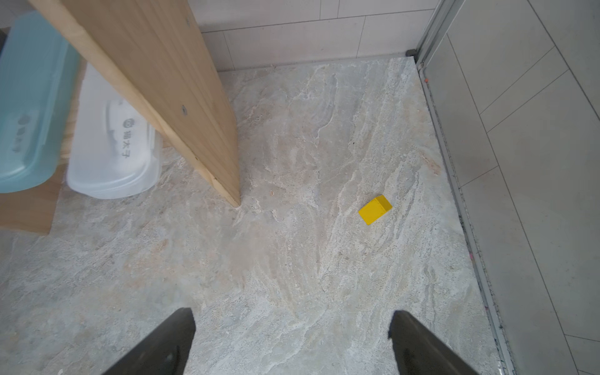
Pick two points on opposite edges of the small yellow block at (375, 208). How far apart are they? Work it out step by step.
Actual size ≈ 5.3 cm
Edges: (363, 218), (387, 200)
Size in pixels = √((387 - 363)² + (218 - 200)²) = 30 px
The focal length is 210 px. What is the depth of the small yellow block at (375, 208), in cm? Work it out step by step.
Depth = focal length × actual size / size in pixels = 210 × 5.3 / 30 = 37.1 cm
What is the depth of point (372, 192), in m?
0.402
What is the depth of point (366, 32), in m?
0.476
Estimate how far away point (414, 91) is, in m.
0.468
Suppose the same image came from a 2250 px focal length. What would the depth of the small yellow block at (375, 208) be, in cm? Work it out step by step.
Depth = focal length × actual size / size in pixels = 2250 × 5.3 / 30 = 397.5 cm
